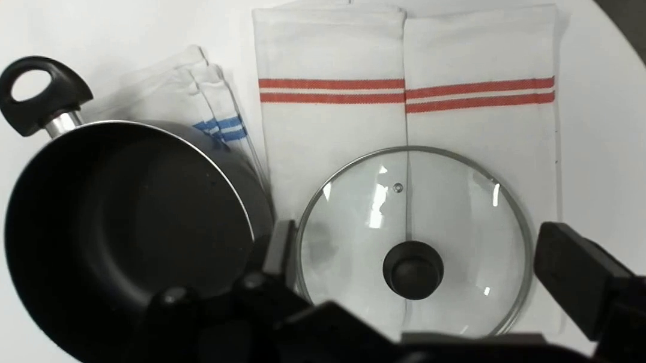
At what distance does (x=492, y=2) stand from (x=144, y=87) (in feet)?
1.23

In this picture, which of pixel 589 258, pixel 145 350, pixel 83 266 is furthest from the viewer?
pixel 83 266

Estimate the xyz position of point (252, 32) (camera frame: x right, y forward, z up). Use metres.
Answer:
(-0.074, 0.468, 0.157)

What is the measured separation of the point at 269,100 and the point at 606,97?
332 millimetres

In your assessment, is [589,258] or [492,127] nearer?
[589,258]

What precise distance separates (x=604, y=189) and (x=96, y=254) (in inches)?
21.76

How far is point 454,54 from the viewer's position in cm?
43.4

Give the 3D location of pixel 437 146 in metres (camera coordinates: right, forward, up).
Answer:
(0.117, 0.450, 0.036)

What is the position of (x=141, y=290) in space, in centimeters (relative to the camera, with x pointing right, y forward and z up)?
(-21.5, 52.5, -12.9)

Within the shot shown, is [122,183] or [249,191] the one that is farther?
[122,183]

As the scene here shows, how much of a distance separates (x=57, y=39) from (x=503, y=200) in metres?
0.52

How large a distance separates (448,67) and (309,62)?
141 millimetres

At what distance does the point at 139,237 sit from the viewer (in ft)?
1.71

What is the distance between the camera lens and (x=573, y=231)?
0.15 m

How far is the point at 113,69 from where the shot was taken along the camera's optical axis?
1.635 ft

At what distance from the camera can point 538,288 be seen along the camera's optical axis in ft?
1.48

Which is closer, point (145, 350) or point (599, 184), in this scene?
point (145, 350)

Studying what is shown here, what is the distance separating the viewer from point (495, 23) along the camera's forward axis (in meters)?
0.42

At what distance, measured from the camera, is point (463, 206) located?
45.5 cm

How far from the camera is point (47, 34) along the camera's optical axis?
0.50 m

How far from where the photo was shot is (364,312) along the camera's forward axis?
1.596ft

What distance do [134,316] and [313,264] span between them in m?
0.22

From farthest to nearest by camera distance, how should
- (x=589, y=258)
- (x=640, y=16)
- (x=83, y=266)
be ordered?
(x=640, y=16) → (x=83, y=266) → (x=589, y=258)
